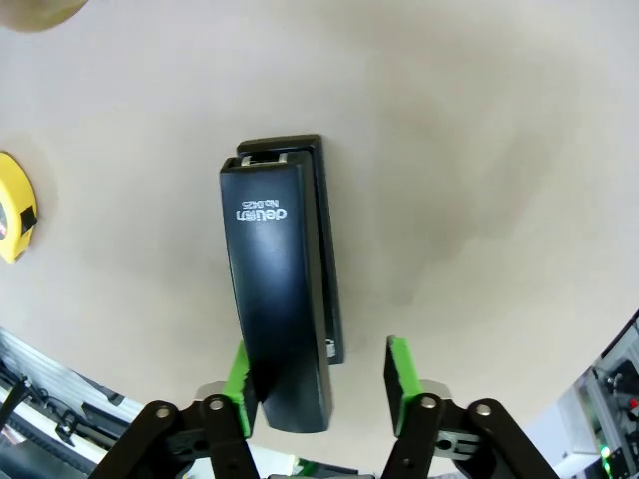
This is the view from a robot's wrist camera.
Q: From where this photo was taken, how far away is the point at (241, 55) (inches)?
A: 4.7 inches
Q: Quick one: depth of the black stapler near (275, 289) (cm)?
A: 11.7 centimetres
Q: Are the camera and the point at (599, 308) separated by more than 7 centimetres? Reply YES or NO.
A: YES
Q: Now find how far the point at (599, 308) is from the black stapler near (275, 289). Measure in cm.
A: 17.5 centimetres
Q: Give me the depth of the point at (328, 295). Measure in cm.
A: 15.4 centimetres
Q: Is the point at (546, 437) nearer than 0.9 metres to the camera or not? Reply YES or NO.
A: NO
